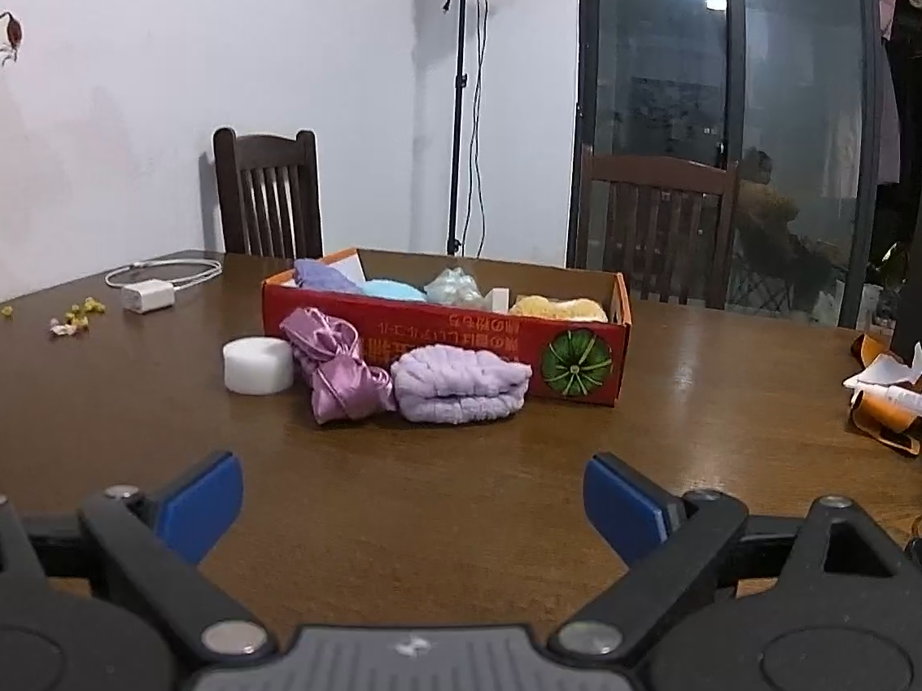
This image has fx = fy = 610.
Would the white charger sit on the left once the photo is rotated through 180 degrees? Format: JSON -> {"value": "no"}
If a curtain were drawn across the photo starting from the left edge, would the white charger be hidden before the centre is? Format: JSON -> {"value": "yes"}
